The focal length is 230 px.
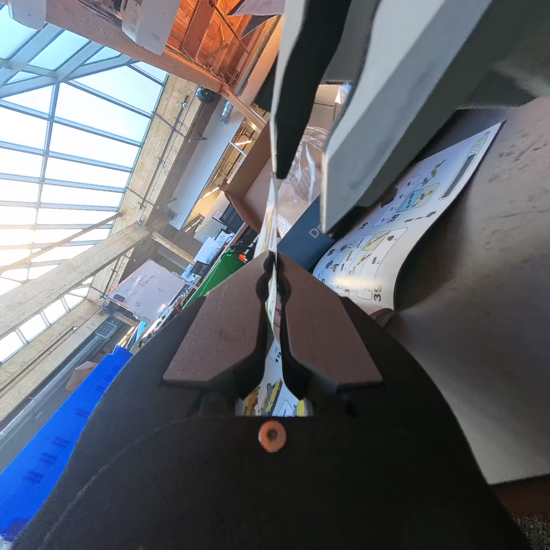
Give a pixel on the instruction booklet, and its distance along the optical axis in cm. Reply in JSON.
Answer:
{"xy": [383, 250], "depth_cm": 19.0}

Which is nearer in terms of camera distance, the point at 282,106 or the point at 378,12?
the point at 378,12

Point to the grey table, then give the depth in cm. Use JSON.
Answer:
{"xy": [491, 312], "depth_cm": 11.2}

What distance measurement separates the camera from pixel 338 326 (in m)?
0.082

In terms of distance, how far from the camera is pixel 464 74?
0.142 ft

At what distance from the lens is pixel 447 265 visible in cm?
14.8

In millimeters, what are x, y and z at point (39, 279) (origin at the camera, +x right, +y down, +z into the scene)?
(-4933, 99, 4843)

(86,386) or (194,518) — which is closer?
(194,518)

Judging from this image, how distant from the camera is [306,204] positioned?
0.319m

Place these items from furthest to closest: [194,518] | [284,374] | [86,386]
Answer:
[86,386]
[284,374]
[194,518]

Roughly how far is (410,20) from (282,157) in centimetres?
6.6

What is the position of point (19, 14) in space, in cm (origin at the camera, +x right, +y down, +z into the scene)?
(-182.4, -185.8, 164.8)

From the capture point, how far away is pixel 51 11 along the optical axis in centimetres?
184.1

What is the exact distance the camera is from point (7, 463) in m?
4.219

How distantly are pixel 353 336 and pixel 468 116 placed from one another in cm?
28.9

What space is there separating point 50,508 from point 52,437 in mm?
534

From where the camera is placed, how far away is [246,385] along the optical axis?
0.238 ft

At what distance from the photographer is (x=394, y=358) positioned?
0.071 metres

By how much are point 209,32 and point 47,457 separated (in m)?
7.058
